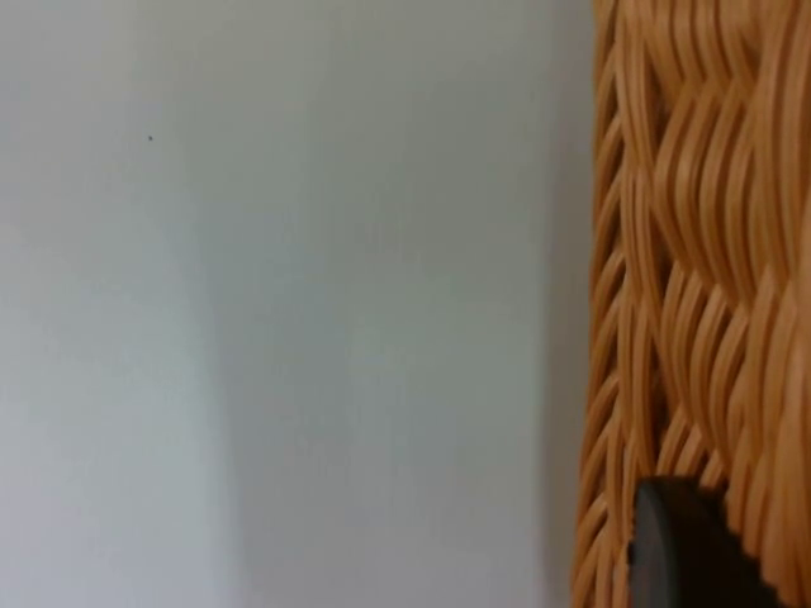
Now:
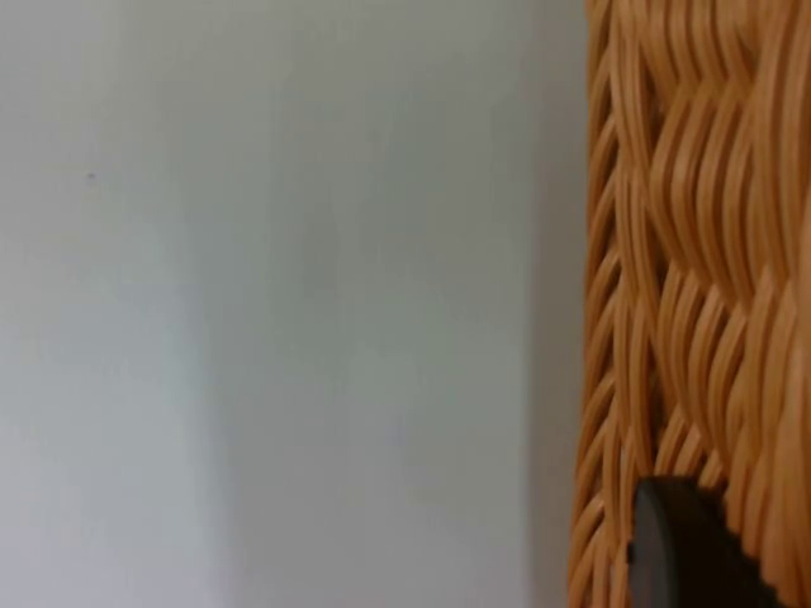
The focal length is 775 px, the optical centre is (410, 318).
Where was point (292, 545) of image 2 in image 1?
[343, 486]
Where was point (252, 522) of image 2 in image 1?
[306, 463]
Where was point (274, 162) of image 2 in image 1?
[319, 121]
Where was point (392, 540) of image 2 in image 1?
[438, 484]
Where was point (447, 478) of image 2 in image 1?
[490, 425]
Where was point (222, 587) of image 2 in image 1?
[280, 524]
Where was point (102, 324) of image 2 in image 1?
[165, 275]
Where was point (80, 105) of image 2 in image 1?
[142, 71]
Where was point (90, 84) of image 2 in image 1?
[151, 50]
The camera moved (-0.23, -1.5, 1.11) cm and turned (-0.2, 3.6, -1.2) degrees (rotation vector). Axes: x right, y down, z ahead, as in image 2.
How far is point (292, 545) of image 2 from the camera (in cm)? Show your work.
Match in image 1: (343, 486)
Lens distortion: small
Corrected for the turn = (343, 486) rotated by (0.2, -3.6, 1.2) degrees = (290, 482)
Disparity in y = 482 - 545 = -63 px
Pixels from centre = 482 - 318 = 164 px
Depth = (focal length × move down - pixels from centre × move ahead) / disparity = (775 × (-1.5) - 164 × 1.11) / (-63) = (-1162.5 - 182.04) / (-63) = -1344.54 / (-63) = 21.3 cm
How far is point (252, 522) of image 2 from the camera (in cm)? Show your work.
Match in image 1: (306, 463)
Lens distortion: small
Corrected for the turn = (306, 463) rotated by (0.2, -3.6, 1.2) degrees = (253, 459)
Disparity in y = 459 - 522 = -63 px
Pixels from centre = 459 - 318 = 141 px
Depth = (focal length × move down - pixels from centre × move ahead) / disparity = (775 × (-1.5) - 141 × 1.11) / (-63) = (-1162.5 - 156.51) / (-63) = -1319.01 / (-63) = 20.9 cm
